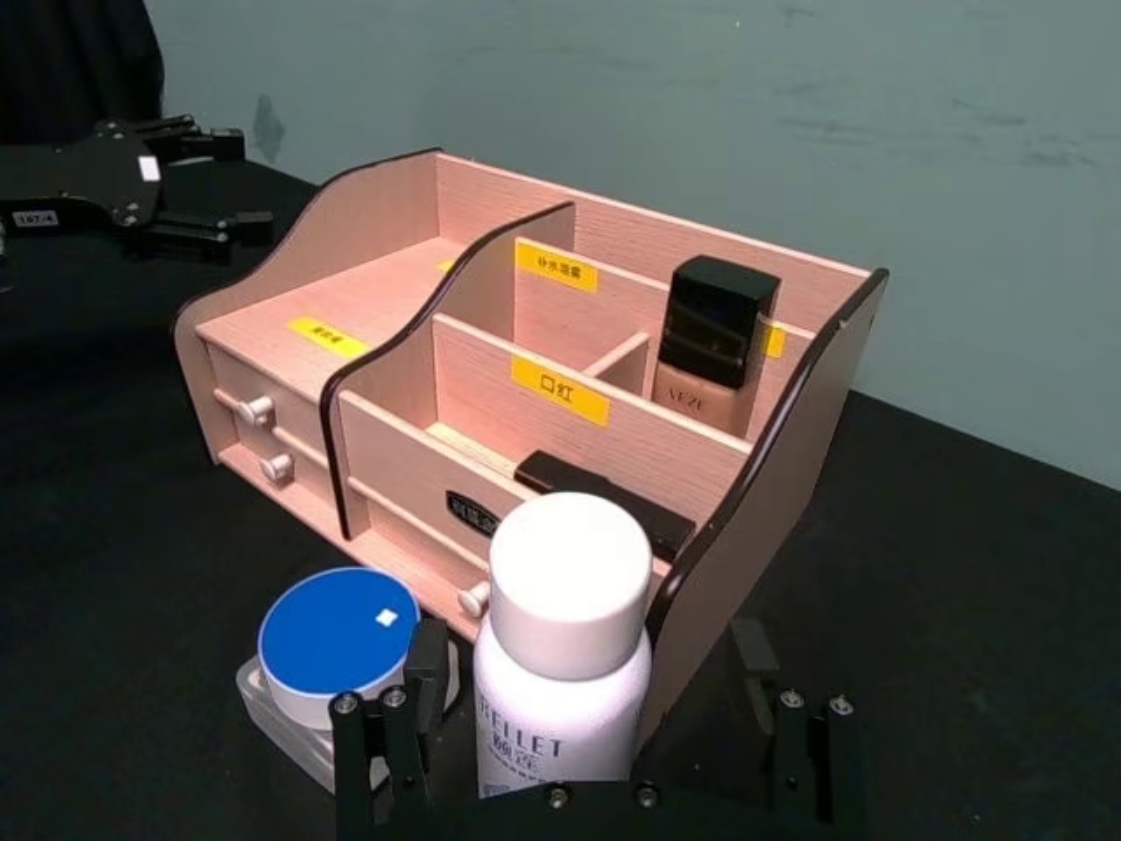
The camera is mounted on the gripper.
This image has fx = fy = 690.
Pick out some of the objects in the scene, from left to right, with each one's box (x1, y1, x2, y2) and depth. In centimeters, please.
wooden desktop organizer: [175, 151, 886, 739], 31.9 cm
clear plastic box: [236, 643, 461, 792], 22.6 cm
blue lid jar: [257, 568, 420, 729], 23.5 cm
white bottle: [473, 492, 652, 797], 15.0 cm

